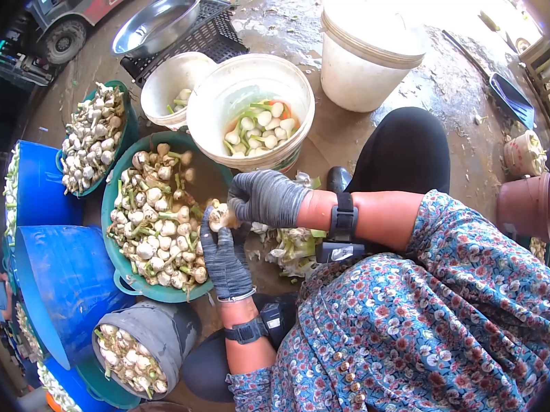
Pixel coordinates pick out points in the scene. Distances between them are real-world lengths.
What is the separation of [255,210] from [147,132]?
0.799 meters

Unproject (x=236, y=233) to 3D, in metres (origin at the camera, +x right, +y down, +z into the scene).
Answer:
(-0.070, 0.050, 0.380)

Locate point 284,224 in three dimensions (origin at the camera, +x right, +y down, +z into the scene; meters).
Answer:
(0.013, 0.025, 0.289)

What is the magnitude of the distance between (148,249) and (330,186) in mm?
609

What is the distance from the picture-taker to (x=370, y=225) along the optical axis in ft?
0.858

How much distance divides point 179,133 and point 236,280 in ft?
1.621

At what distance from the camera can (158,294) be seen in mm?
560

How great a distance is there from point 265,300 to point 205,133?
22.01 inches

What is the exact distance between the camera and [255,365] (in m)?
0.277

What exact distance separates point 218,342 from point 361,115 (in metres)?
0.804

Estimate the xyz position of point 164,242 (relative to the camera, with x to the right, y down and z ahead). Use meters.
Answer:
(-0.338, 0.109, 0.579)

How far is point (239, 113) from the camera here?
651 mm

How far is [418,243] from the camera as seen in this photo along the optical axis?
0.784ft

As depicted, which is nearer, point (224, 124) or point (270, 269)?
point (224, 124)

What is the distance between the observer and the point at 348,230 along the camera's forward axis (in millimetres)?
271

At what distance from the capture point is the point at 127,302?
0.668 metres

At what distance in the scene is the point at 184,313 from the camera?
2.095ft

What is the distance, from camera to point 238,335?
0.291 metres

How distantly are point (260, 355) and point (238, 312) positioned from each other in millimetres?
86

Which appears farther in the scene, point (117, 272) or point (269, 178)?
point (117, 272)
